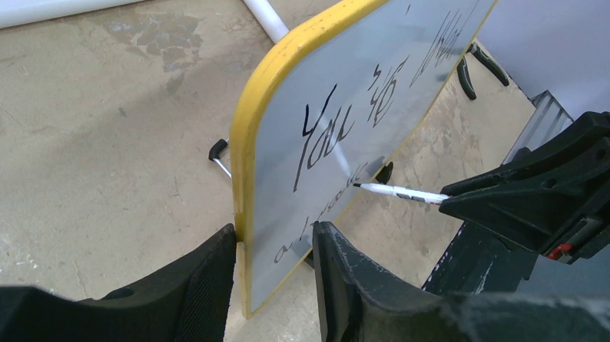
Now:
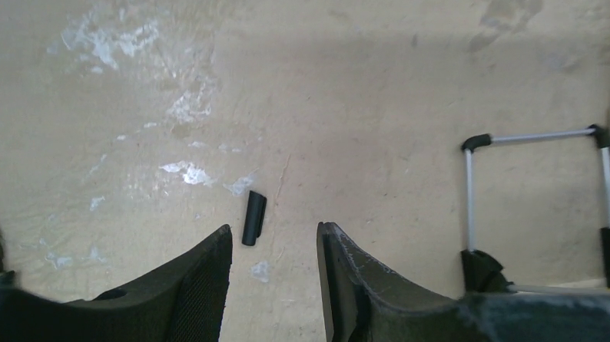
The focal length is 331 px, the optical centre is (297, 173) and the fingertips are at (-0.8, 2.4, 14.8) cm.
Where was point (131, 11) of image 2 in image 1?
out of view
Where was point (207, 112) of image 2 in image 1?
out of view
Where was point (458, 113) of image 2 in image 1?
[193, 138]
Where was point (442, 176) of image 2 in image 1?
[214, 187]
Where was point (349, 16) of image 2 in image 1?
[52, 126]
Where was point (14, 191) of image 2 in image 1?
out of view
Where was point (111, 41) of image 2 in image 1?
out of view
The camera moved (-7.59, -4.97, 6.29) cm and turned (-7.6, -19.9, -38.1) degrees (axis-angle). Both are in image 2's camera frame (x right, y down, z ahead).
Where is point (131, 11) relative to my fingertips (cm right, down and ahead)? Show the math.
Match in image 1: out of view, so can't triangulate
Estimated depth ≈ 24.5 cm
Right of the camera ≈ -12.5 cm
Down from the camera ≈ -12.1 cm
Offset = (right, down, depth) − fingertips = (-12.5, -12.1, 24.5) − (-0.8, 2.4, 14.8) = (-11.7, -14.5, 9.7) cm
Between the fingers? no
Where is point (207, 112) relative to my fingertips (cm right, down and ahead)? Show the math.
Match in image 1: out of view, so can't triangulate
Estimated depth ≈ 25.5 cm
Right of the camera = (x − centre x) × depth ÷ focal length = (207 − 297) × 25.5 ÷ 331 = -6.9 cm
Down from the camera = (y − centre y) × depth ÷ focal length = (112 − 173) × 25.5 ÷ 331 = -4.7 cm
Offset = (right, down, depth) − fingertips = (-6.9, -4.7, 25.5) − (-0.8, 2.4, 14.8) = (-6.1, -7.1, 10.7) cm
Between the fingers? no
